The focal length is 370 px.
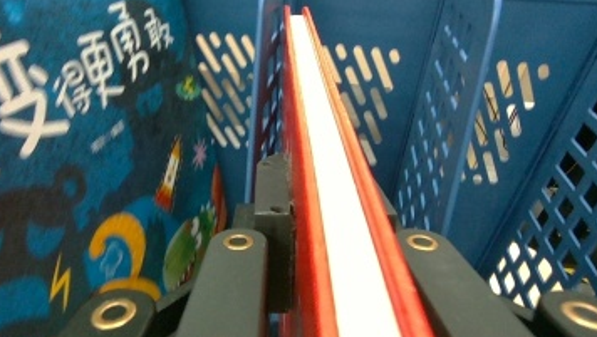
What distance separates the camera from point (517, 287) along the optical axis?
247 millimetres

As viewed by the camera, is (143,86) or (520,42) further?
(520,42)

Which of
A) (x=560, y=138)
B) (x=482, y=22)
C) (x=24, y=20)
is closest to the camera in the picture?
(x=24, y=20)

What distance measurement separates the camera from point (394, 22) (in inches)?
8.26

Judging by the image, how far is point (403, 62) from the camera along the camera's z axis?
0.730 ft

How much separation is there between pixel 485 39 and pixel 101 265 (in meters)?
0.178

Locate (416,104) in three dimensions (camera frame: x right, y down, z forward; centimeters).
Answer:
(7.4, -4.0, 23.2)

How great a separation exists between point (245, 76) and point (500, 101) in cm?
16.0

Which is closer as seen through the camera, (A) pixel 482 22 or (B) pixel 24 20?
(B) pixel 24 20

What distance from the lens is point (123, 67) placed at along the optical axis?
16.1 cm

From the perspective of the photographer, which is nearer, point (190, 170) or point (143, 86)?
point (143, 86)

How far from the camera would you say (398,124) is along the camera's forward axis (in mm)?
245

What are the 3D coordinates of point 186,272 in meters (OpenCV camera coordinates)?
(-0.074, 0.069, 0.239)

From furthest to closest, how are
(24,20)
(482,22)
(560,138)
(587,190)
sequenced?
1. (560,138)
2. (587,190)
3. (482,22)
4. (24,20)

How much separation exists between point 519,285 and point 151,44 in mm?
267

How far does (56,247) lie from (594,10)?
27.1 centimetres

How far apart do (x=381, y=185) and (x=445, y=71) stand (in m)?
0.112

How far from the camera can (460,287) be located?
0.062 metres

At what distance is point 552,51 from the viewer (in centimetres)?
20.5

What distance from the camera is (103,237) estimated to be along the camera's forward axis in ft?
0.514

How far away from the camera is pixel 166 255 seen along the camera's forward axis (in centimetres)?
21.1

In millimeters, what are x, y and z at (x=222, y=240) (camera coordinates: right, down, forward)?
(-15, 14, 72)
